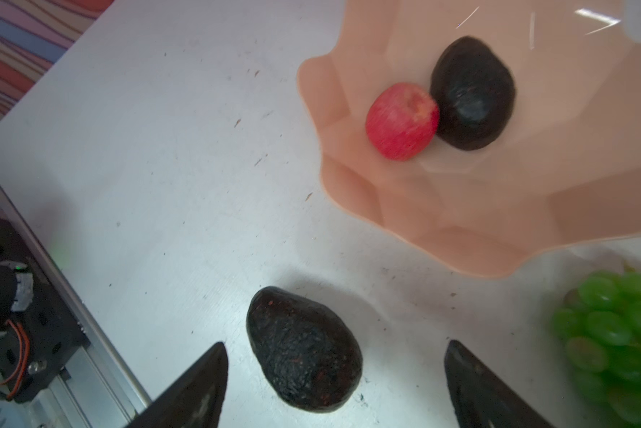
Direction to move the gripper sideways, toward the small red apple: right.
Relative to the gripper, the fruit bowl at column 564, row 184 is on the right.
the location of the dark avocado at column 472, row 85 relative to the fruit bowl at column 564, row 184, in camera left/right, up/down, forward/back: 2.4 inches to the left, 2.8 inches up and 0.3 inches forward
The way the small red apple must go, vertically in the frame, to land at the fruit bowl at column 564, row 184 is down.
